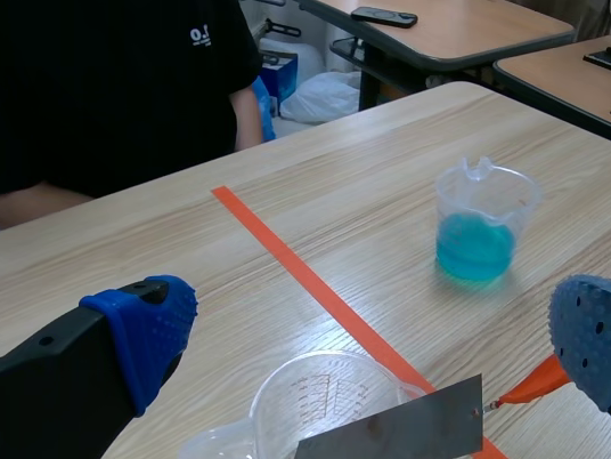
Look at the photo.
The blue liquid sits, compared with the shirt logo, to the right in the photo.
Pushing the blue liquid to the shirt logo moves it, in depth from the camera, farther
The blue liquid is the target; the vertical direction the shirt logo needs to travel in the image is down.
